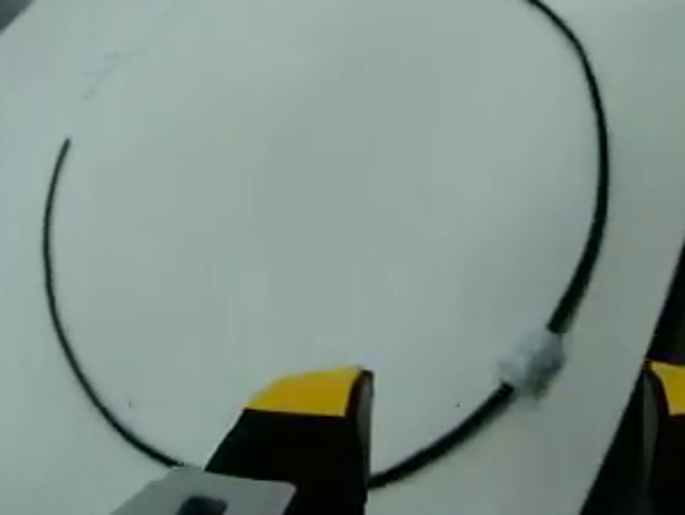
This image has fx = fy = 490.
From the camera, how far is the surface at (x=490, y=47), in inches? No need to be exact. roughly 13 inches
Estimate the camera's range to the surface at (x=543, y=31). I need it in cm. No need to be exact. roughly 32 centimetres
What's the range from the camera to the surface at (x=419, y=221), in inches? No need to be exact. roughly 11 inches
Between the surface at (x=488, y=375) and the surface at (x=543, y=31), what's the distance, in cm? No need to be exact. roughly 27 centimetres
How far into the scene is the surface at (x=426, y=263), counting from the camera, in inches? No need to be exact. roughly 11 inches
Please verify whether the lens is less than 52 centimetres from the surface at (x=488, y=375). yes
